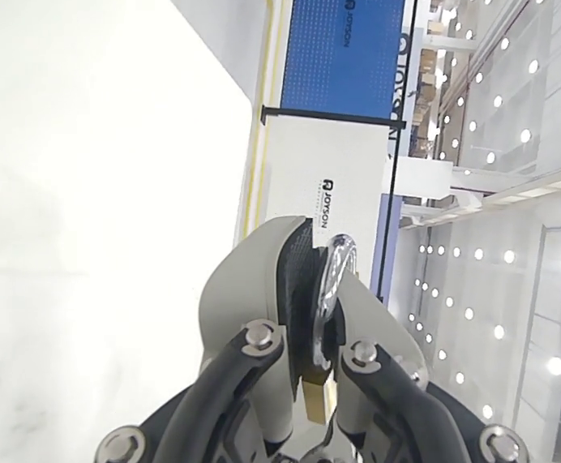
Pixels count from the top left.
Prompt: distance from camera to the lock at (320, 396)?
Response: It's roughly 11.3 cm from the lens.

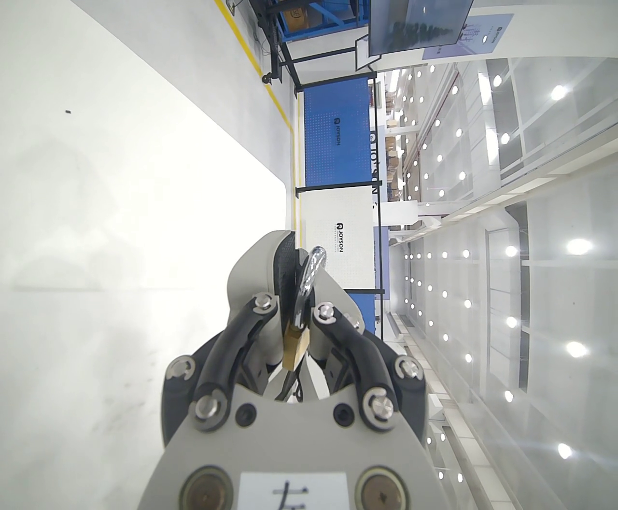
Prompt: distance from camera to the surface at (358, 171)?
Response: It's roughly 303.7 cm from the lens.

